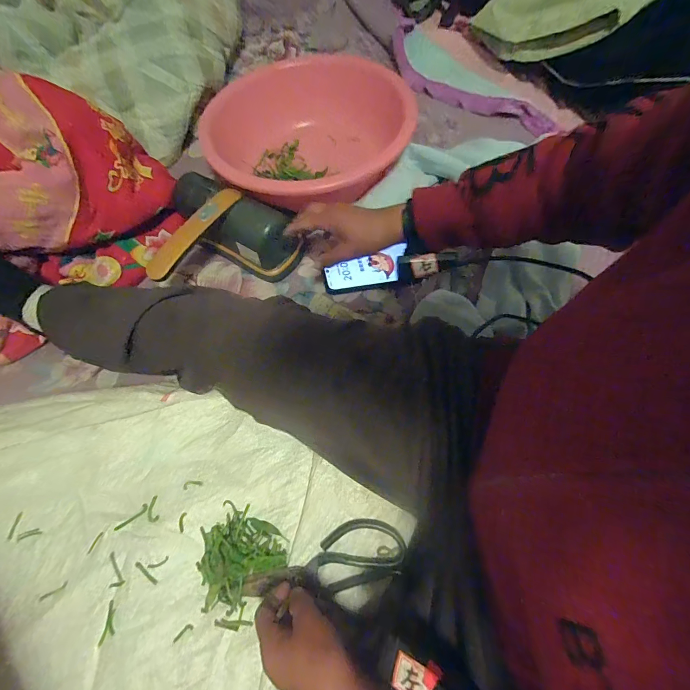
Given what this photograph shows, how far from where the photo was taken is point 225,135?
668mm

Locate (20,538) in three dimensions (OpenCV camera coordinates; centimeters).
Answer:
(-37.4, 22.3, 40.2)

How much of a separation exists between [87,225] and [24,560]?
0.413 m

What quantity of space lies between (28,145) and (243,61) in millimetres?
583

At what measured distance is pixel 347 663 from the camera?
0.286 meters

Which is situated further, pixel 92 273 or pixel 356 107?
pixel 356 107

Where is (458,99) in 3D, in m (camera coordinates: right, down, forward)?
(0.243, -0.528, 0.750)

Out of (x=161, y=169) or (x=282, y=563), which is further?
(x=161, y=169)

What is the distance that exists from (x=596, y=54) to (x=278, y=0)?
784 millimetres

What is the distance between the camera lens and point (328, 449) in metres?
0.349

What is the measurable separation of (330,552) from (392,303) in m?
0.340

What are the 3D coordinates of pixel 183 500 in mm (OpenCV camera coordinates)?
(-194, 186, 419)

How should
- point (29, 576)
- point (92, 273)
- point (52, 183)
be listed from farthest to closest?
point (92, 273) > point (52, 183) > point (29, 576)

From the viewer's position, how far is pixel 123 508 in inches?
16.54

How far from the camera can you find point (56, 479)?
1.397ft

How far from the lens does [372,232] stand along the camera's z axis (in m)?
0.408

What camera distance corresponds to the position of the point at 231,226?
503 millimetres

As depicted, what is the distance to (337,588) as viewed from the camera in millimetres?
382

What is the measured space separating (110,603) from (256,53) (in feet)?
3.533

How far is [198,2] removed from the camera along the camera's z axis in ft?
2.141

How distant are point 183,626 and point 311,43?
1133 millimetres

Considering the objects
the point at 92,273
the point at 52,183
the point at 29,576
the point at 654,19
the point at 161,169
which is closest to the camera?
the point at 29,576

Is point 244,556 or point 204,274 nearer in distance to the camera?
point 244,556
